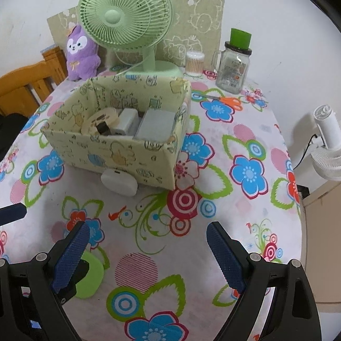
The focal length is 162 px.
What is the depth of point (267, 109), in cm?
32.3
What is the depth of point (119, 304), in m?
0.167
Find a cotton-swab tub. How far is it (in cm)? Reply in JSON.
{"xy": [194, 64], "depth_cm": 36.1}
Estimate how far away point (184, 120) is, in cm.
19.3
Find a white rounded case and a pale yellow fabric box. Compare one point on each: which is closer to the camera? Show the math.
White rounded case: pixel (120, 182), depth ≈ 20.8 cm
Pale yellow fabric box: pixel (117, 155), depth ≈ 18.1 cm
Depths: 18.1 < 20.8
Closer: pale yellow fabric box
